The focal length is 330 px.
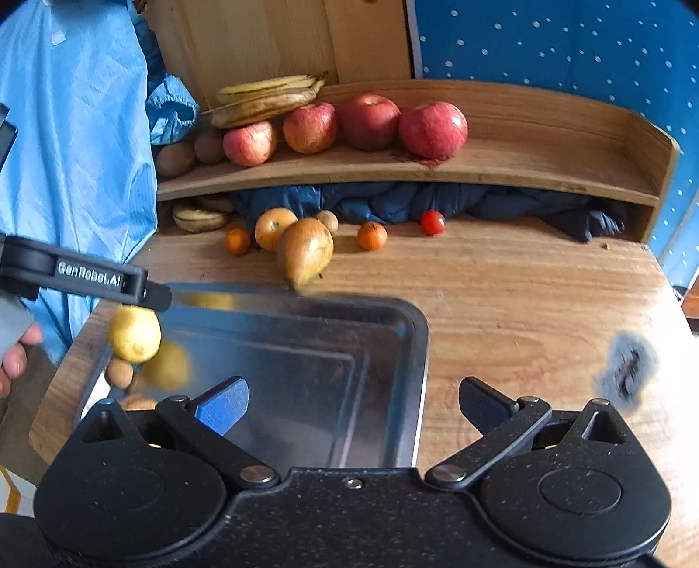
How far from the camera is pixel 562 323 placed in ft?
0.773

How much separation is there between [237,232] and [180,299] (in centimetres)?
9.8

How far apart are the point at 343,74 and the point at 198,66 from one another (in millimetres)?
220

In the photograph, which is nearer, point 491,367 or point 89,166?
point 491,367

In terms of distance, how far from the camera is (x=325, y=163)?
33.3 centimetres

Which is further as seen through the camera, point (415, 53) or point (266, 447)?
point (415, 53)

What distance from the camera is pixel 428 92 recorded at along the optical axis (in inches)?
12.57

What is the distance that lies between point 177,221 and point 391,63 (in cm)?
35.1

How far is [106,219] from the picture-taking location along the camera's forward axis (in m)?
0.346

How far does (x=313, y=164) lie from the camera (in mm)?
335

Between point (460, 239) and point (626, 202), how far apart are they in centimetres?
21.3

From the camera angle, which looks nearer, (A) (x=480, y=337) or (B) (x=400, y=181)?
(A) (x=480, y=337)

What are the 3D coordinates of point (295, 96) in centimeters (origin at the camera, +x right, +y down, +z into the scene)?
(-6.3, -22.0, 29.9)

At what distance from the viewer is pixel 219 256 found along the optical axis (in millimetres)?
363

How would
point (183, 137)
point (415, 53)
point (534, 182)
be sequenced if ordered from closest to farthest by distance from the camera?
point (534, 182) < point (415, 53) < point (183, 137)

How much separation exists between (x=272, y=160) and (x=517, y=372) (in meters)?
0.345

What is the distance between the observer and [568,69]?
25.2 cm

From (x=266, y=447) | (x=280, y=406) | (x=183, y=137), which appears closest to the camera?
(x=266, y=447)

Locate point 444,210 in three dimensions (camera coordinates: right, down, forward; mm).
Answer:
(96, -97, 330)

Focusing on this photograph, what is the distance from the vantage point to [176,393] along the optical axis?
24.3 centimetres

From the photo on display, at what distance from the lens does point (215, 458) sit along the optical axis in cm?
5.9

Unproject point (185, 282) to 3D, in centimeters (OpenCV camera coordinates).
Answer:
(-18.1, -1.9, 31.7)

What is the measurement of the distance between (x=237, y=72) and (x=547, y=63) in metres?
0.402
